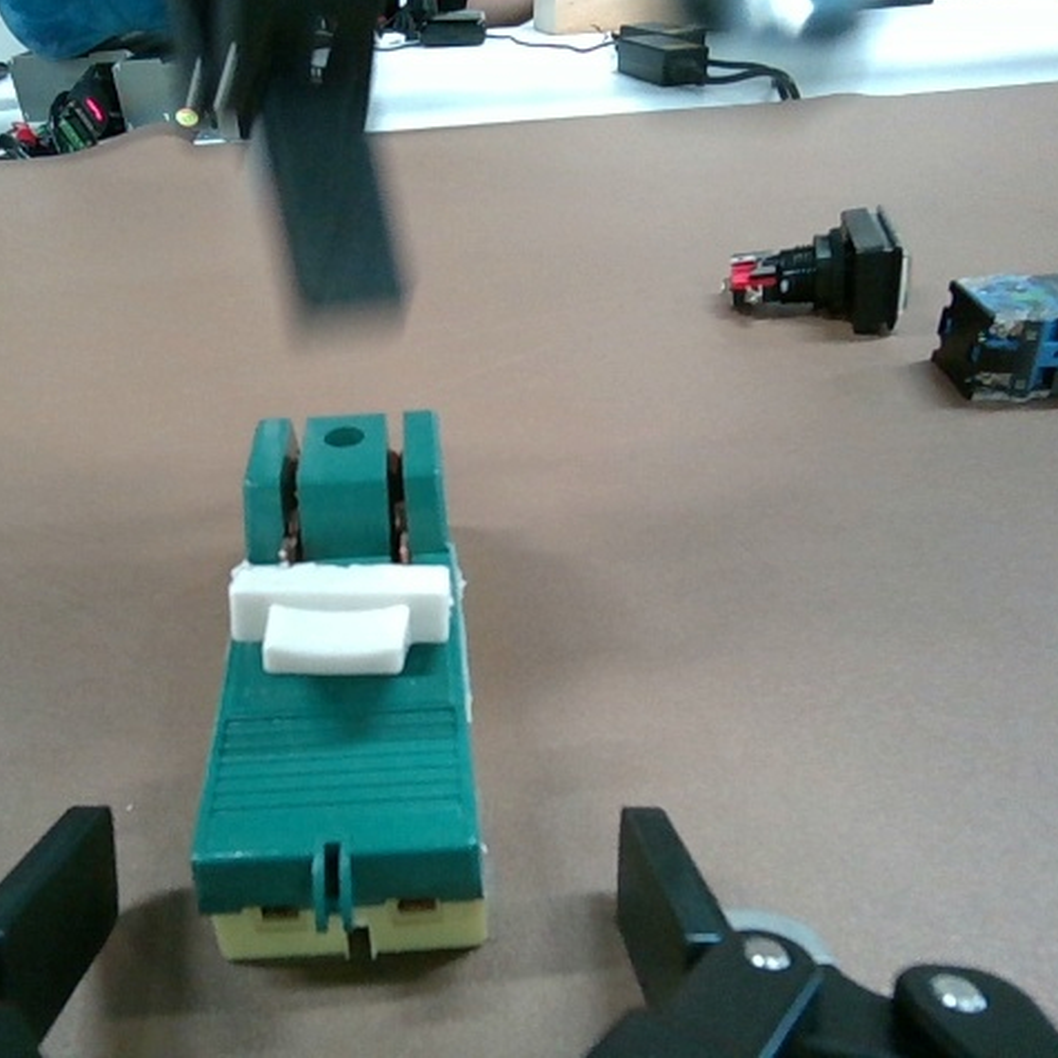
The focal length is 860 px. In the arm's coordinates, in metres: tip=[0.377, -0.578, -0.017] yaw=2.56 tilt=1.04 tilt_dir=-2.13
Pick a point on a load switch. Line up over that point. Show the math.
Load switch: at (341, 725)
Going straight down, the gripper lands at: (366, 859)
Offset right in the image ≈ -0.001 m
Offset up in the image ≈ 0.000 m
Image right, in the arm's axes = (cos(yaw), sin(yaw)) = (cos(2.56), sin(2.56)) = (-0.836, 0.549)
Image up, in the arm's axes = (-sin(yaw), cos(yaw)) = (-0.549, -0.836)
Move = offset right · image right + offset up · image up = -0.001 · (-0.836, 0.549) + 0.000 · (-0.549, -0.836) = (0.001, -0.001) m
Target = tip + move = (0.377, -0.578) + (0.001, -0.001) = (0.378, -0.579) m
Distance to move = √(0.001² + (-0.001)²) = 0.001 m
Already lined up (within 0.02 m)? 0.001 < 0.02, so yes
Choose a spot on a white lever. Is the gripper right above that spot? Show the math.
White lever: at (336, 614)
Going straight down, the gripper lands at: (366, 859)
Offset right in the image ≈ -0.002 m
Offset up in the image ≈ 0.019 m
Image right, in the arm's axes = (cos(yaw), sin(yaw)) = (cos(2.56), sin(2.56)) = (-0.836, 0.549)
Image up, in the arm's axes = (-sin(yaw), cos(yaw)) = (-0.549, -0.836)
Move = offset right · image right + offset up · image up = -0.002 · (-0.836, 0.549) + 0.019 · (-0.549, -0.836) = (-0.009, -0.017) m
Target = tip + move = (0.377, -0.578) + (-0.009, -0.017) = (0.368, -0.595) m
Distance to move = √((-0.009)² + (-0.017)²) = 0.019 m
Lined up (within 0.02 m)? 0.019 < 0.02, so yes
